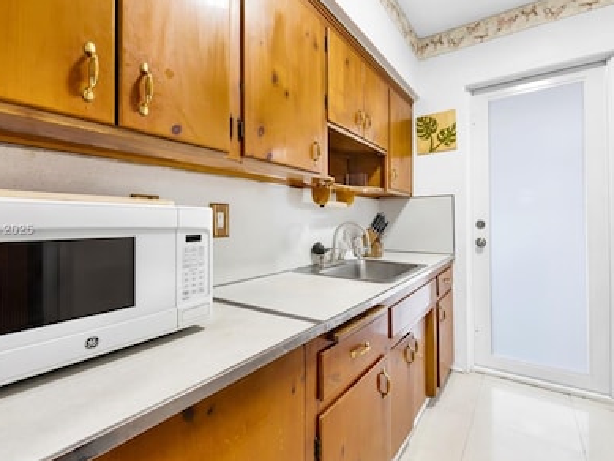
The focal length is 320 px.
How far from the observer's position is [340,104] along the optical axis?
1.51 m

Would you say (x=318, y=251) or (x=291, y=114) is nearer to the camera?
(x=291, y=114)

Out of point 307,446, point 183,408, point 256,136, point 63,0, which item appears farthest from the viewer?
point 256,136

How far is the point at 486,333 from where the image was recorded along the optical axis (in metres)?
2.21

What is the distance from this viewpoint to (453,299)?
225 cm

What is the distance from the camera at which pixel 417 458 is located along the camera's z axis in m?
1.48

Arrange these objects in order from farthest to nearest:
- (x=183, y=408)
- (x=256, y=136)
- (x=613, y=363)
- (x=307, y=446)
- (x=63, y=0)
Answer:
1. (x=613, y=363)
2. (x=256, y=136)
3. (x=307, y=446)
4. (x=63, y=0)
5. (x=183, y=408)

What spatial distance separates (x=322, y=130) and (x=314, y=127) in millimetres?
62

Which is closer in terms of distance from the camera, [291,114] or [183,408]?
[183,408]

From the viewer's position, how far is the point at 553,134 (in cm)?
196

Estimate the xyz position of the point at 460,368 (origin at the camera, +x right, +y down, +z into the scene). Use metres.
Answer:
(1.15, 1.01, 2.27)

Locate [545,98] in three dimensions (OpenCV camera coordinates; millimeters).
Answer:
(1603, -875, 1990)

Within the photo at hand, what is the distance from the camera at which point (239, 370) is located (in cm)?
60

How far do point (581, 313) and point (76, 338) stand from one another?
99.7 inches

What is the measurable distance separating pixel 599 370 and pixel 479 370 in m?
0.70

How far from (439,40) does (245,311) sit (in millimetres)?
2435

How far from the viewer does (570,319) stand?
1927mm

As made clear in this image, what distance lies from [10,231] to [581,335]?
8.77 ft

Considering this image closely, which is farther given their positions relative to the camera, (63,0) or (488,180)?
(488,180)

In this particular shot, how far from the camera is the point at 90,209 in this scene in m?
0.62

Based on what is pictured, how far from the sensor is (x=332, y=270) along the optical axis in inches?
70.0

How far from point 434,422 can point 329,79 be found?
6.11ft

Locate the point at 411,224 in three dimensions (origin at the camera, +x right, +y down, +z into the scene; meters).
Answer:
(0.83, -0.04, 2.41)
